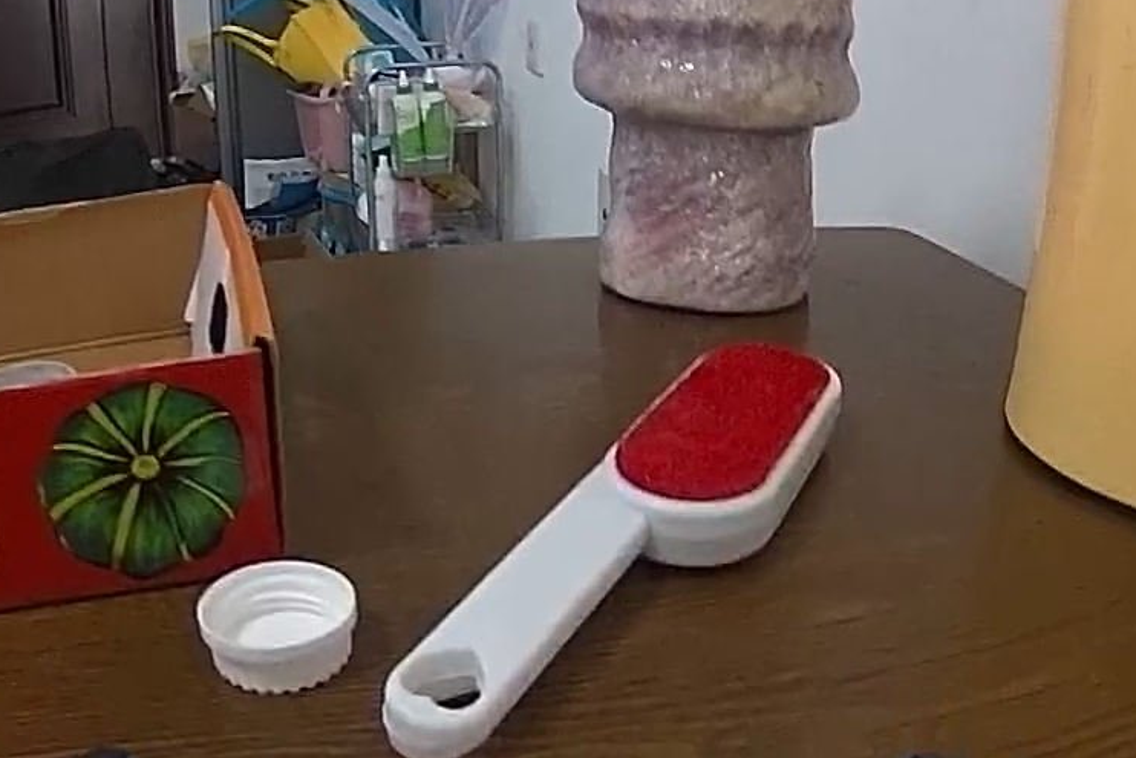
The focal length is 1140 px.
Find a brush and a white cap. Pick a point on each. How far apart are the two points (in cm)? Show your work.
Brush: at (701, 483), depth ≈ 33.0 cm
White cap: at (276, 628), depth ≈ 28.6 cm
Difference across the image ≈ 12.1 cm
Depth difference = 33.0 − 28.6 = 4.4 cm
Straight-line distance = √(difference across the image² + depth difference²) = √(12.1² + 4.4²) = 12.9 cm
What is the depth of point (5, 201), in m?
1.628
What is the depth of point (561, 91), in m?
1.713
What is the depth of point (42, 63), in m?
4.149
